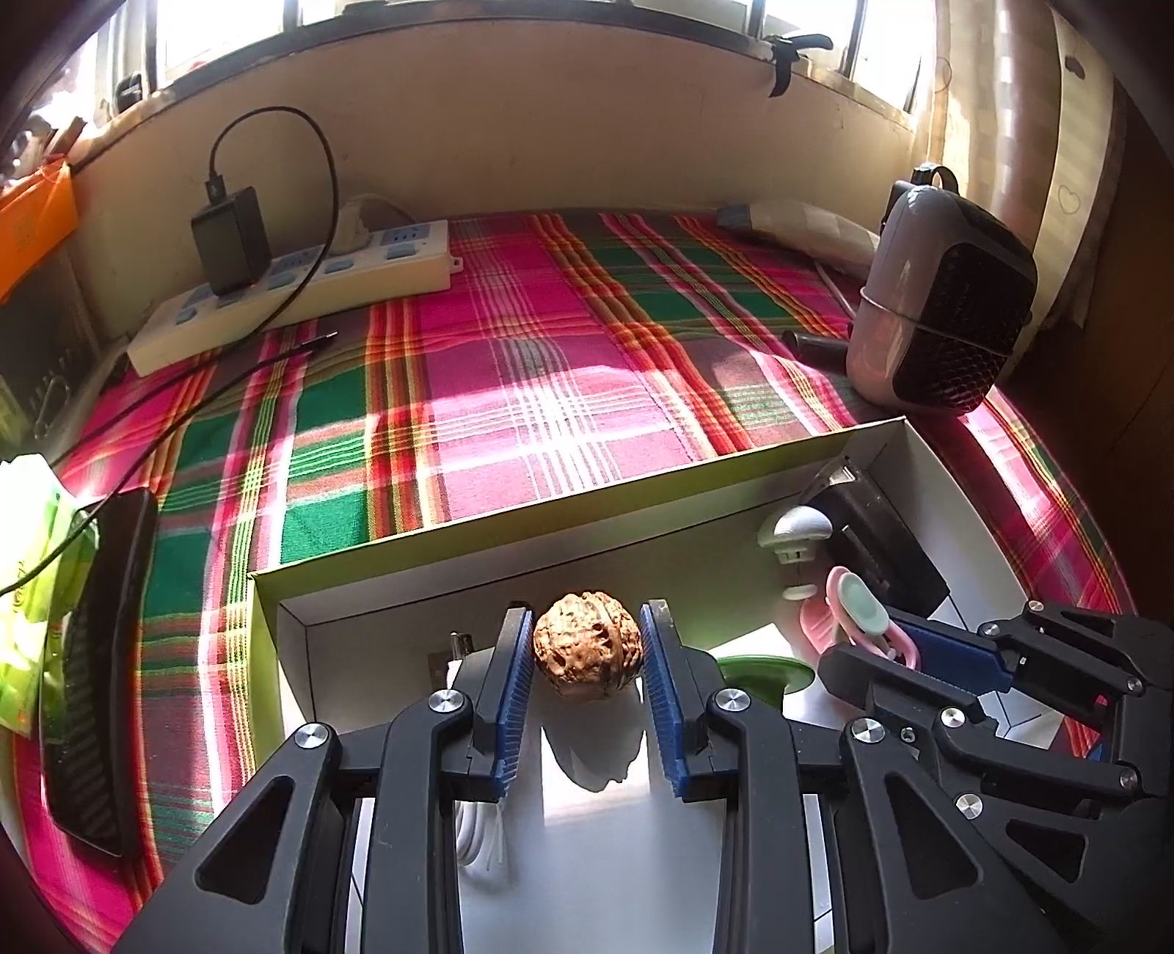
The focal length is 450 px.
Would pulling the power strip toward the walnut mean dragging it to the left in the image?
No.
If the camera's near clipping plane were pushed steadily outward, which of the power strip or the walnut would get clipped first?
The walnut.
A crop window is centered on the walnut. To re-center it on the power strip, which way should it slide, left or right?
Left.
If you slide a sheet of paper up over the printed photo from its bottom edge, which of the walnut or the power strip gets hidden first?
The walnut.
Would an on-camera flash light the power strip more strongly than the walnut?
No.
